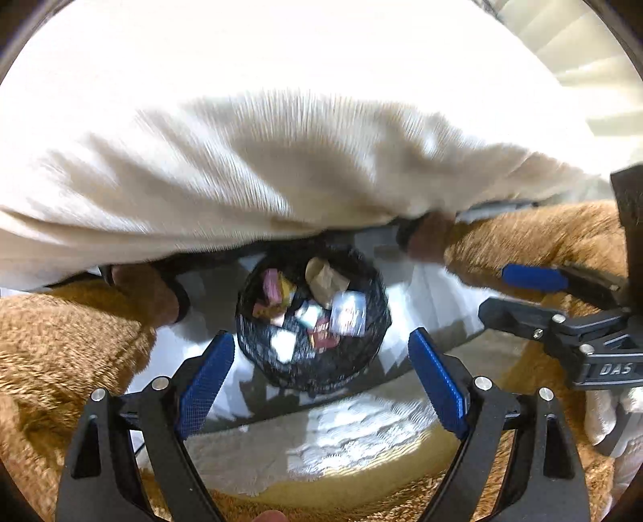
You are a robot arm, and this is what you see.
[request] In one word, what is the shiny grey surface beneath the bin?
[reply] Floor
[request] Find the depth of the brown paper scrap seen at (324, 277).
[reply] 466 millimetres.
[request] Measure the width of the brown paper scrap seen at (324, 277) from the image.
[reply] 82 millimetres.
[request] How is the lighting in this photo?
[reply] Bright, with some shadows
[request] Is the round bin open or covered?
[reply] The bin is open, with the litter inside showing.
